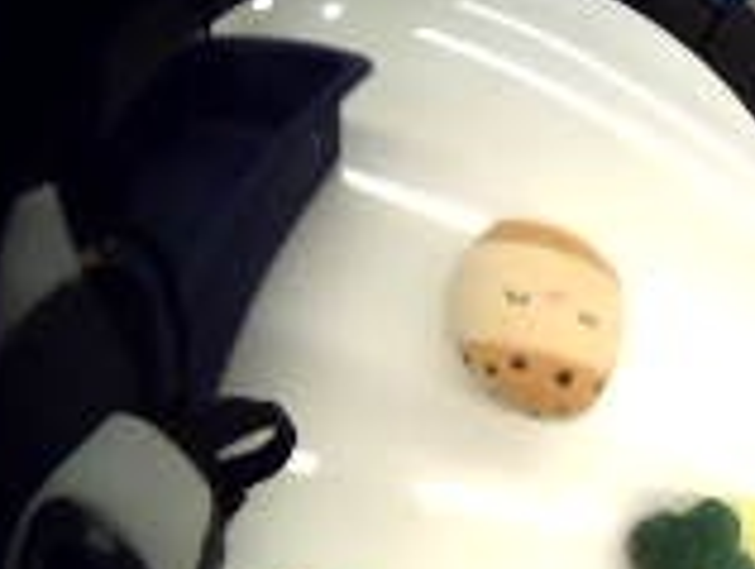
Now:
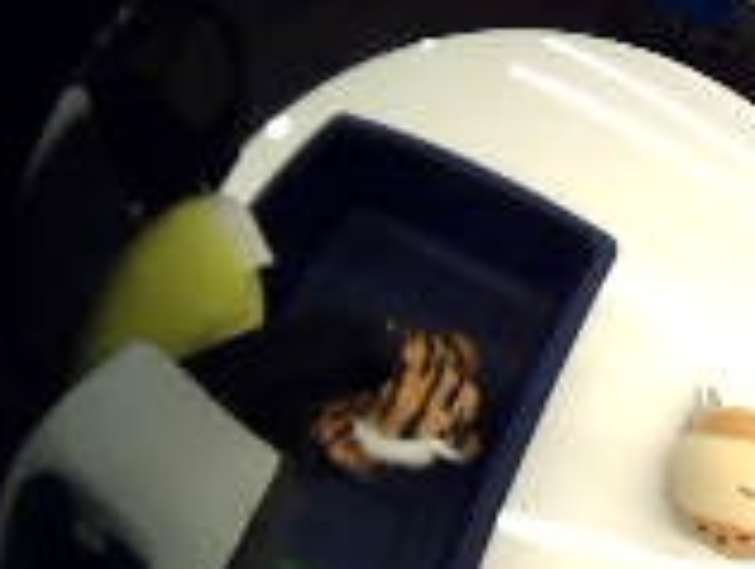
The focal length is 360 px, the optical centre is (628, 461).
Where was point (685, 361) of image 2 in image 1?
[479, 199]
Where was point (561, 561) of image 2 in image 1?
[312, 423]
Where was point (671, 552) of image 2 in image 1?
[458, 412]
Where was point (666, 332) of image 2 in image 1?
[458, 173]
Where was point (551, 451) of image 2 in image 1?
[306, 296]
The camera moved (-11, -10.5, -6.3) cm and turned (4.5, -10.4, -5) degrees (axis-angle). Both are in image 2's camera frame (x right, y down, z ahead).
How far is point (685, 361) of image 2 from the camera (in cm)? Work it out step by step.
In image 1: (479, 199)
Lens distortion: too large to triangulate
Estimated depth ≈ 33.2 cm
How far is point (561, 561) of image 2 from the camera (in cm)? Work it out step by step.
In image 1: (312, 423)
Lens distortion: too large to triangulate
Estimated depth ≈ 28.1 cm
